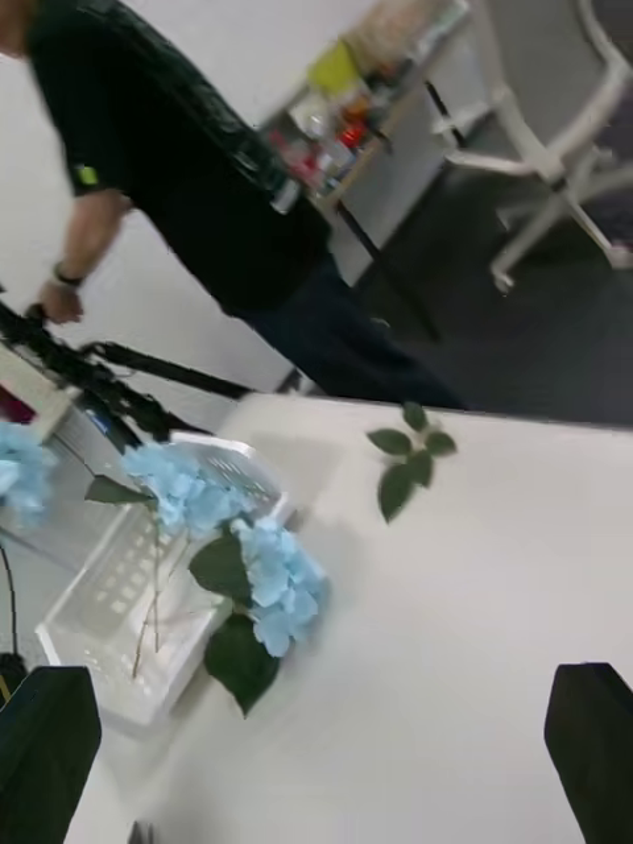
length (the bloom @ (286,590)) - 14 centimeters
